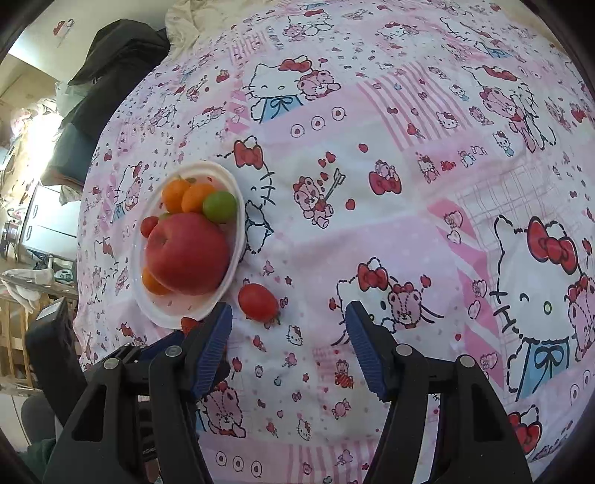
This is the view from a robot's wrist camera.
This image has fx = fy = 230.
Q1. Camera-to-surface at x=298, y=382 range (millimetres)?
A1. around 159 millimeters

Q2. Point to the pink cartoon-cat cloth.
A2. x=372, y=231

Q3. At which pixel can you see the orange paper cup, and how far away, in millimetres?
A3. not in this picture

